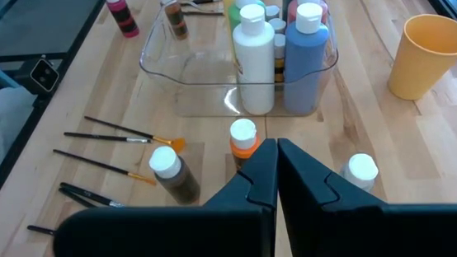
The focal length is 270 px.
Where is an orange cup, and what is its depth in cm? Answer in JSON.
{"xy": [426, 54], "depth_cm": 32.7}
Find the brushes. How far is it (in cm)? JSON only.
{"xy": [113, 137], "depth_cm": 39.5}
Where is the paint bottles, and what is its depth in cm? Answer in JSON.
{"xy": [256, 58], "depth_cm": 31.1}
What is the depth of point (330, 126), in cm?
39.0
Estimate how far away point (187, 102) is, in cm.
39.0
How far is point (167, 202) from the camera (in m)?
0.337
